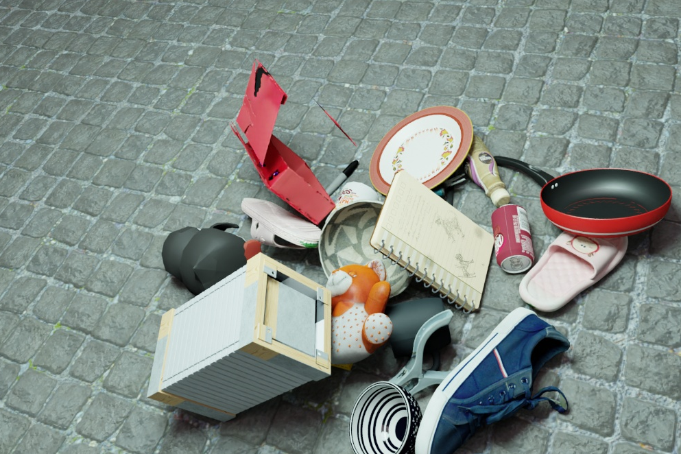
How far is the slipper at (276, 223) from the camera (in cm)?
118.5
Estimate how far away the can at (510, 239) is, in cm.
109.8
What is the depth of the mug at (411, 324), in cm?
101.3
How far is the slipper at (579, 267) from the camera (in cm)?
105.4
